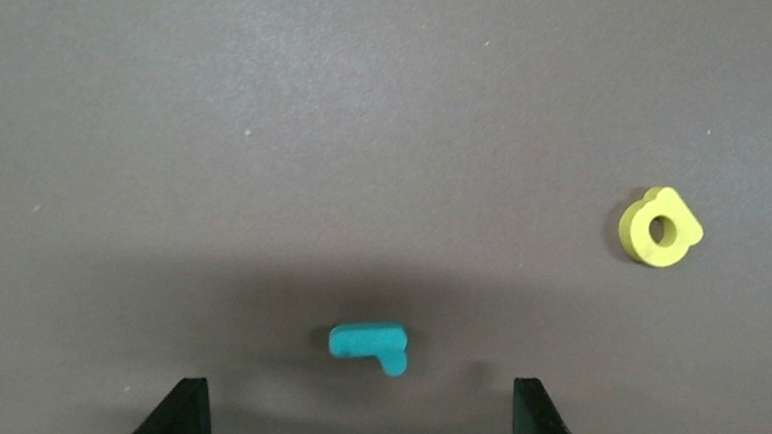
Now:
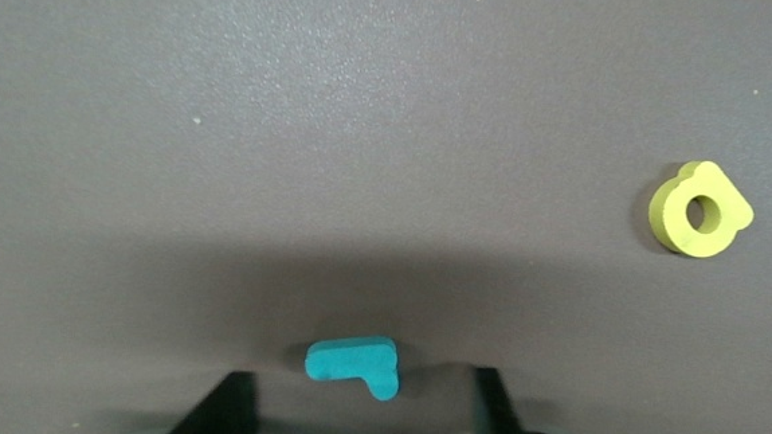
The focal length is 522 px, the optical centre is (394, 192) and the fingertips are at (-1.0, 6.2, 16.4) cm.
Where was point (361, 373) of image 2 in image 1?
[376, 352]
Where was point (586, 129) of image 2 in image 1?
[570, 156]
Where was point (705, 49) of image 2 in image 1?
[669, 94]
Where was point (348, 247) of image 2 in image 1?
[368, 246]
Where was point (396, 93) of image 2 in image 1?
[415, 118]
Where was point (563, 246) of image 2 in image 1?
[547, 253]
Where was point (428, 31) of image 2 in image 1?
[445, 68]
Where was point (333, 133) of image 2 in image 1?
[361, 149]
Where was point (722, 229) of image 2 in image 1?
[678, 244]
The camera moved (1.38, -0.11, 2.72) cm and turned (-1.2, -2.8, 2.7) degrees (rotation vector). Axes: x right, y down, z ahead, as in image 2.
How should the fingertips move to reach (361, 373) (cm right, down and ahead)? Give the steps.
In image 1: (376, 352)
Lens distortion: small
Without the rotation = (376, 352) rotated by (1.2, 2.8, -2.7) degrees = (409, 340)
Disparity in x = 409 - 361 = 48 px
Pixels from centre = 409 - 394 = 15 px
Depth = (focal length * move right - pixels from centre * move ahead) / disparity = (522 * 1.38 - 15 * 2.72) / 48 = (720.36 - 40.8) / 48 = 679.56 / 48 = 14.2 cm
Right of the camera = (x - centre x) * depth / focal length = (361 - 394) * 14.2 / 522 = -0.9 cm
Down from the camera = (y - centre y) * depth / focal length = (373 - 192) * 14.2 / 522 = 4.9 cm
From the fingertips = (right, down, depth) - fingertips = (-0.9, 4.9, 14.2) - (-1.0, 6.2, 16.4) = (0.1, -1.3, -2.2) cm
If I closed now, would that point be between the fingertips? maybe
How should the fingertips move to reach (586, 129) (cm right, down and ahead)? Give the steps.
In image 1: (570, 156)
Lens distortion: small
Without the rotation = (570, 156) rotated by (1.2, 2.8, -2.7) degrees = (597, 135)
Disparity in x = 597 - 586 = 11 px
Pixels from centre = 597 - 394 = 203 px
Depth = (focal length * move right - pixels from centre * move ahead) / disparity = (522 * 1.38 - 203 * 2.72) / 11 = (720.36 - 552.16) / 11 = 168.2 / 11 = 15.3 cm
Right of the camera = (x - centre x) * depth / focal length = (586 - 394) * 15.3 / 522 = 5.6 cm
Down from the camera = (y - centre y) * depth / focal length = (129 - 192) * 15.3 / 522 = -1.8 cm
From the fingertips = (right, down, depth) - fingertips = (5.6, -1.8, 15.3) - (-1.0, 6.2, 16.4) = (6.6, -8.0, -1.1) cm
If I closed now, would that point be between the fingertips? no
